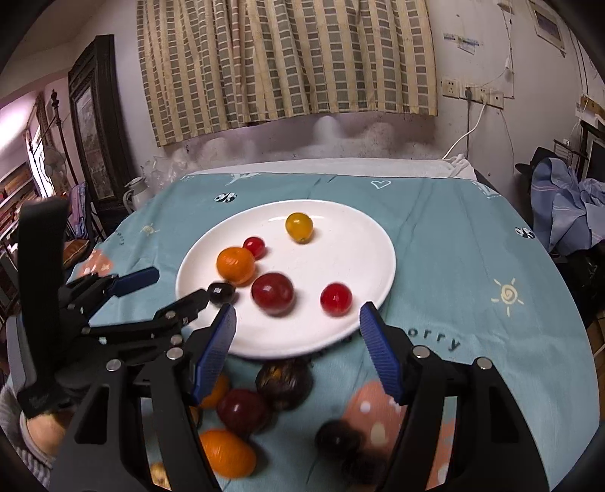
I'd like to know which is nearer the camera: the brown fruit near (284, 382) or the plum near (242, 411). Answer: The plum, I think.
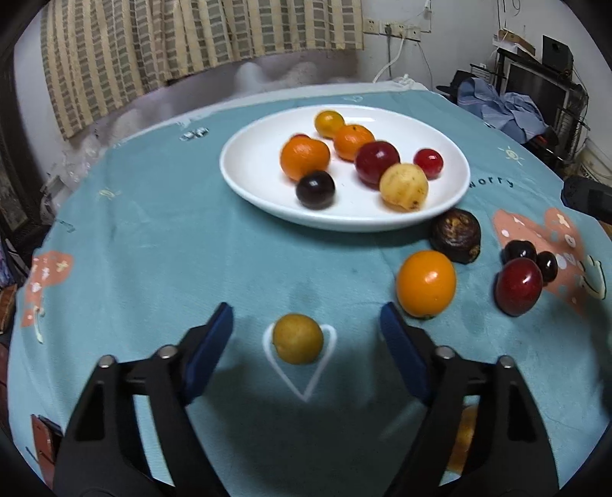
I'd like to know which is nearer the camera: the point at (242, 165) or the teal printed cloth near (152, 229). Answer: The teal printed cloth near (152, 229), I think.
